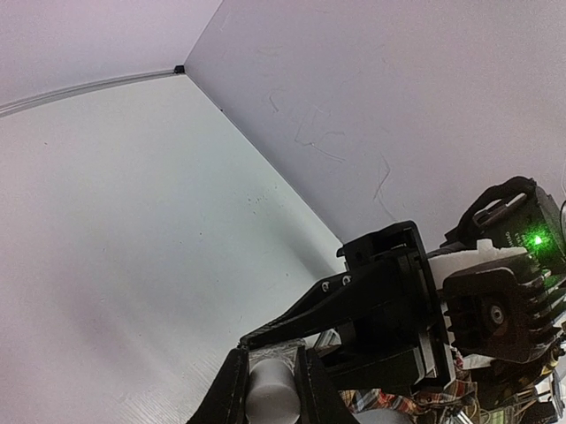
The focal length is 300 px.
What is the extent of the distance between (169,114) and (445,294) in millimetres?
677

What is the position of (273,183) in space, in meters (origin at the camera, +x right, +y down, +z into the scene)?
(-0.004, -0.057, 0.746)

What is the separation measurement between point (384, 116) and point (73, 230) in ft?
2.124

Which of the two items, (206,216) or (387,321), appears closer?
(387,321)

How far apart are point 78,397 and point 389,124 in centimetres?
75.3

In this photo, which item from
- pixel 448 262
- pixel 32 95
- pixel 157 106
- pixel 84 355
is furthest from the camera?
pixel 157 106

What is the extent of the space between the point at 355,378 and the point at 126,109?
649 millimetres

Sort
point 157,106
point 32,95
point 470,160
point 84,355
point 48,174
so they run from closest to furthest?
point 84,355, point 48,174, point 32,95, point 470,160, point 157,106

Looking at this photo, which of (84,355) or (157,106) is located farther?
(157,106)

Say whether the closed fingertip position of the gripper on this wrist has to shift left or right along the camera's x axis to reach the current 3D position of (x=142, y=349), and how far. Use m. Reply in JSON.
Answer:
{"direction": "left", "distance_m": 0.184}

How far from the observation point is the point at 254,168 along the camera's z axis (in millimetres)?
731

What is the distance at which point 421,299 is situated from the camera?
0.137 metres

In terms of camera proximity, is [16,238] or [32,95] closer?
[16,238]

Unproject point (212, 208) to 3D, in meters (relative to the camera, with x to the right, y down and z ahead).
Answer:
(-0.123, 0.003, 0.582)

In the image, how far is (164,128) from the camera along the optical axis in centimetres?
62.0

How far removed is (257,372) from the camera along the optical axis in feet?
0.248

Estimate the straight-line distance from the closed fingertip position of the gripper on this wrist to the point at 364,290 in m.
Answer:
0.060

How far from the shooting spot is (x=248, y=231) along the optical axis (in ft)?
1.986

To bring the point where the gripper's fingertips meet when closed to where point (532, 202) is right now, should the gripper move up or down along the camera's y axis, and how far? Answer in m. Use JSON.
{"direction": "up", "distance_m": 0.054}

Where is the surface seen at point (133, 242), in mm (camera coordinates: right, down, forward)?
(-226, 57, 439)

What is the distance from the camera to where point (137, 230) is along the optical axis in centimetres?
45.7

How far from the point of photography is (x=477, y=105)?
1.699 feet

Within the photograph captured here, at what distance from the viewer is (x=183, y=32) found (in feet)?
2.220

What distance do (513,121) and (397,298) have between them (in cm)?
61.4

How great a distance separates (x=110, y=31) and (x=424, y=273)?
26.82 inches

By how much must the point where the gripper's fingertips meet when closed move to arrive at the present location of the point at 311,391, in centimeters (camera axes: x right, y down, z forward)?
(0.9, -0.5, -2.8)

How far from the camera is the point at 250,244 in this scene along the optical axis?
0.591m
